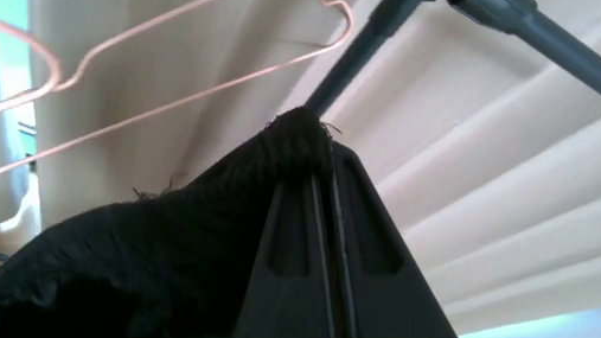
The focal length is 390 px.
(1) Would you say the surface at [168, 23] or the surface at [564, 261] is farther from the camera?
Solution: surface at [564, 261]
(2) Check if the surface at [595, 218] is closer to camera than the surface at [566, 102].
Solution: no
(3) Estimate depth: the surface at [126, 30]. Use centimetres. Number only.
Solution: 53.5
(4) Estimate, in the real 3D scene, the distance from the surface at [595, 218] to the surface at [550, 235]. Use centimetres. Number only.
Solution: 8.1
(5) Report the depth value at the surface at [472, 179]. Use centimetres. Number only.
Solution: 63.5
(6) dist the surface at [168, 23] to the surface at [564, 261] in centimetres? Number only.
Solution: 85.4
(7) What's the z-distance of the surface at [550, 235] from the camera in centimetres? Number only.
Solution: 72.3
